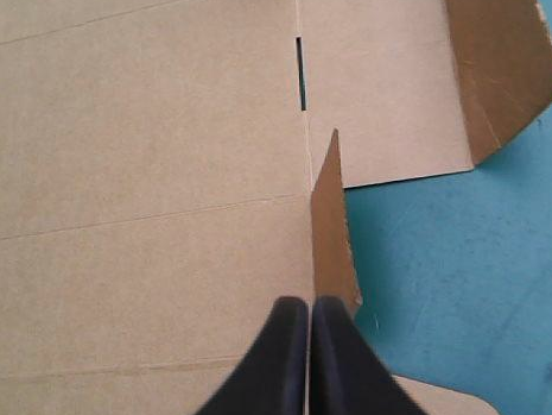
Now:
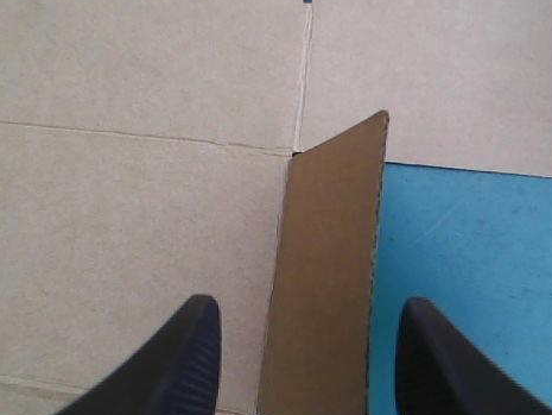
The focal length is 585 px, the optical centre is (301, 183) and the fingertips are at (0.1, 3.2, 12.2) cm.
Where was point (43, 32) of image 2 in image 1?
[159, 163]
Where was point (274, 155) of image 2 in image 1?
[301, 197]
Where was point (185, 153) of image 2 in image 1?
[249, 209]
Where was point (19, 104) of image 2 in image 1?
[150, 206]
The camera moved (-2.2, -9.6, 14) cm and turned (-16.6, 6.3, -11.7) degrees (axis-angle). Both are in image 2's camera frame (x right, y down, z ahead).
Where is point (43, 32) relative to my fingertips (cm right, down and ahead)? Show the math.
In image 1: (159, 163)
Lens distortion: small
Without the rotation = (159, 163) rotated by (16.6, -6.3, 11.7) degrees = (104, -55)
Shift in y = -55 − 32 = -87 px
Pixels from centre = -55 − 183 = -238 px
Depth = (focal length × move down − pixels from centre × move ahead) / shift = (585 × (-9.6) − (-238) × 14) / (-87) = (-5616 − (-3332)) / (-87) = -2284 / (-87) = 26.3 cm
Right of the camera = (x − centre x) × depth / focal length = (43 − 301) × 26.3 / 585 = -11.6 cm
Down from the camera = (y − centre y) × depth / focal length = (32 − 183) × 26.3 / 585 = -6.8 cm
From the fingertips = (right, down, depth) − fingertips = (-11.6, -6.8, 26.3) − (0.1, 3.2, 12.2) = (-11.7, -10.0, 14.1) cm
Would closing now pinch that exact spot? no
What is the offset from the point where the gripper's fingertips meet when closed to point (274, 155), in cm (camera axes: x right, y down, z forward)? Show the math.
In image 1: (301, 197)
Lens distortion: small
Without the rotation = (301, 197) rotated by (16.6, -6.3, 11.7) degrees = (250, 17)
Shift in y = 17 − 155 = -138 px
Pixels from centre = 17 − 183 = -166 px
Depth = (focal length × move down − pixels from centre × move ahead) / shift = (585 × (-9.6) − (-166) × 14) / (-138) = (-5616 − (-2324)) / (-138) = -3292 / (-138) = 23.9 cm
Right of the camera = (x − centre x) × depth / focal length = (274 − 301) × 23.9 / 585 = -1.1 cm
Down from the camera = (y − centre y) × depth / focal length = (155 − 183) × 23.9 / 585 = -1.1 cm
From the fingertips = (right, down, depth) − fingertips = (-1.1, -1.1, 23.9) − (0.1, 3.2, 12.2) = (-1.2, -4.3, 11.7) cm
Would closing now pinch that exact spot? no
